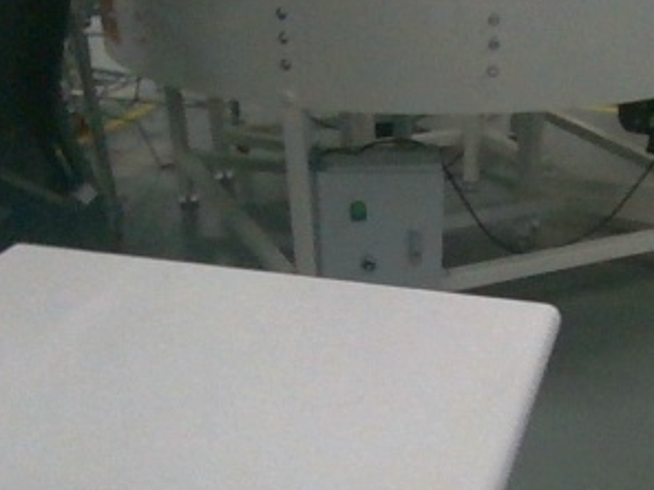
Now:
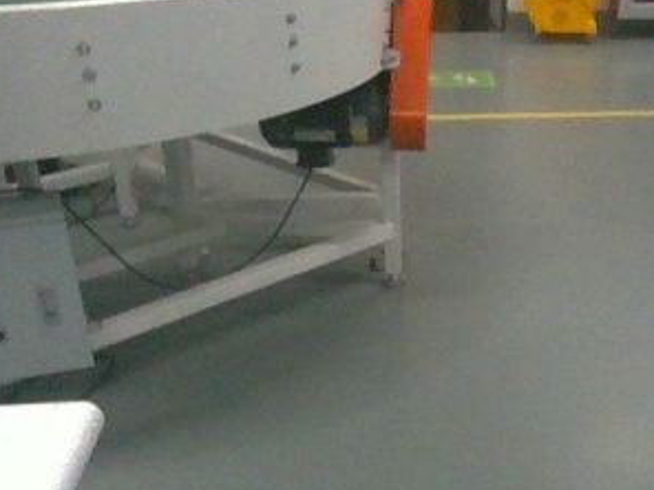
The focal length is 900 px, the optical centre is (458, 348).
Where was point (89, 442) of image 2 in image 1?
[552, 337]
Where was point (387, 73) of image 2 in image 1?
out of view
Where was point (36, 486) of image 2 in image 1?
[520, 360]
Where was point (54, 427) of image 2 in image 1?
[526, 319]
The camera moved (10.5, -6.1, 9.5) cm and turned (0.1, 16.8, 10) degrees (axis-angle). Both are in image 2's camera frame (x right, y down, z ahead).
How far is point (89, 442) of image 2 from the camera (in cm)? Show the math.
Match in image 1: (552, 337)
Lens distortion: small
Without the rotation = (552, 337) rotated by (-0.1, -16.8, -10) degrees = (284, 345)
Shift in x = 284 − 89 = 195 px
Pixels from centre = 284 − 458 = -174 px
Depth = (focal length × move right − pixels from centre × move ahead) ÷ shift = (900 × 10.5 − (-174) × 9.5) ÷ 195 = (9450 − (-1653)) ÷ 195 = 11103 ÷ 195 = 56.9 cm
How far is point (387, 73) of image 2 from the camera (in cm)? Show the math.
Match in image 1: out of view, so can't triangulate
Depth by eye ≈ 204.4 cm
